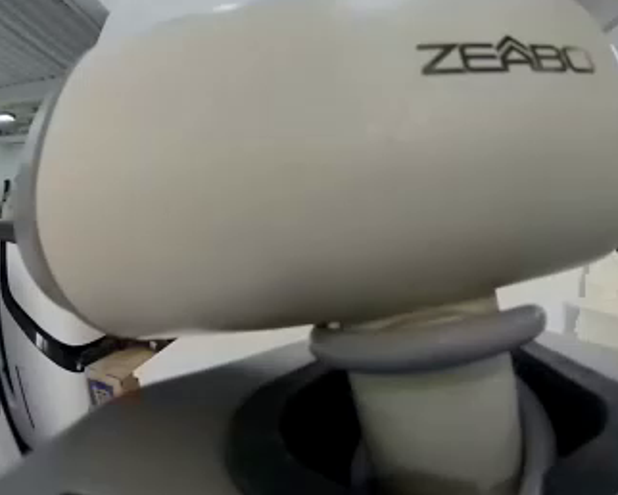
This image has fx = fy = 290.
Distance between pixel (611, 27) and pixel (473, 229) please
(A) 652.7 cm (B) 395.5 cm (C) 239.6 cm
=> (A) 652.7 cm
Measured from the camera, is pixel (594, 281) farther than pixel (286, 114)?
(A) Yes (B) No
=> (A) Yes
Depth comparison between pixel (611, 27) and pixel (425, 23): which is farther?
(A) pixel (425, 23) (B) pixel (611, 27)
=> (B) pixel (611, 27)
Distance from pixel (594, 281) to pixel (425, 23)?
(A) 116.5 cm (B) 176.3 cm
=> (B) 176.3 cm
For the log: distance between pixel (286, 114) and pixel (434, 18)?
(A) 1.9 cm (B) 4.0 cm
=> (B) 4.0 cm
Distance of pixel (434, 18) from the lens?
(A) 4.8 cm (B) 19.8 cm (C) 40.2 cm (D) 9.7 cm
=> (A) 4.8 cm
